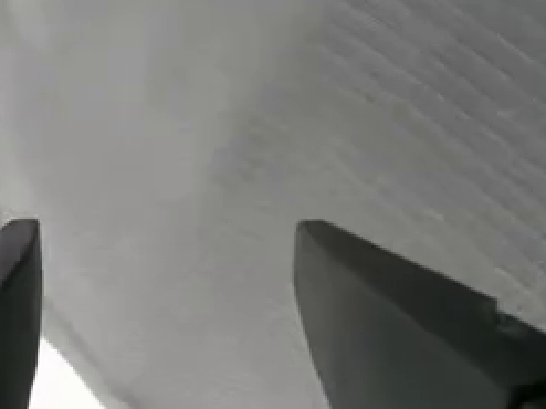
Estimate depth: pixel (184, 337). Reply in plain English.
It's 0.191 m away.
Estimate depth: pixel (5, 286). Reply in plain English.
It's 0.077 m away.
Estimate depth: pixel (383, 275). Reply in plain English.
It's 0.091 m away.
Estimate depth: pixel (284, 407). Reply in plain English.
It's 0.181 m away.
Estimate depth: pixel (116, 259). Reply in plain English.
It's 0.193 m away.
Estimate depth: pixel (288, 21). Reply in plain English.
It's 0.129 m away.
